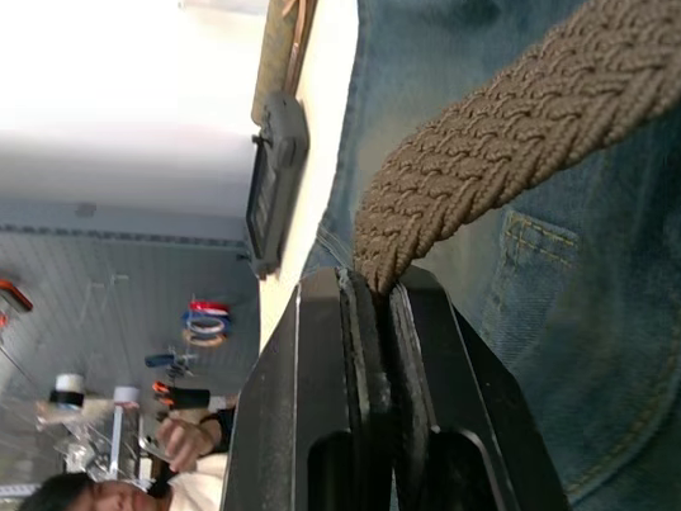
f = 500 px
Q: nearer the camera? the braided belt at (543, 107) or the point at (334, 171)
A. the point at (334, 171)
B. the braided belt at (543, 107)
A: B. the braided belt at (543, 107)
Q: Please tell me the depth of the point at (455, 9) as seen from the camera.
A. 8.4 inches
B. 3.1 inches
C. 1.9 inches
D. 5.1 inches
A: A. 8.4 inches
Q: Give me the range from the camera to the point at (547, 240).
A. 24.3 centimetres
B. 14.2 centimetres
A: B. 14.2 centimetres
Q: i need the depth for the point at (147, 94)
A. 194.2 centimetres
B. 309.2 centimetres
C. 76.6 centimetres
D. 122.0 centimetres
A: C. 76.6 centimetres
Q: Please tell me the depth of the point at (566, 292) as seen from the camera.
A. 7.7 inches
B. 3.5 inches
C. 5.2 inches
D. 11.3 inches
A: C. 5.2 inches
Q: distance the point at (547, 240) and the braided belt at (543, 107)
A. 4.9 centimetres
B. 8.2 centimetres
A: B. 8.2 centimetres
